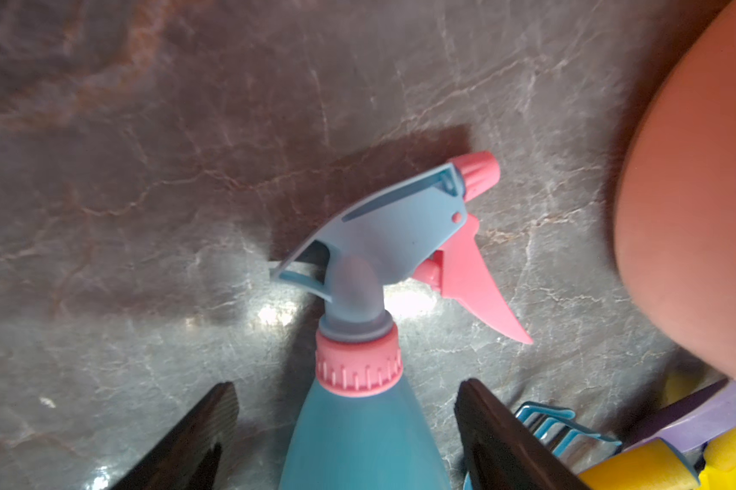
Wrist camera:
- The blue plastic spray bottle is the target. How far do I shift sideways and vertically to align? Use inches. Number only. Count right and up as positive.
= (0.2, 0.0)
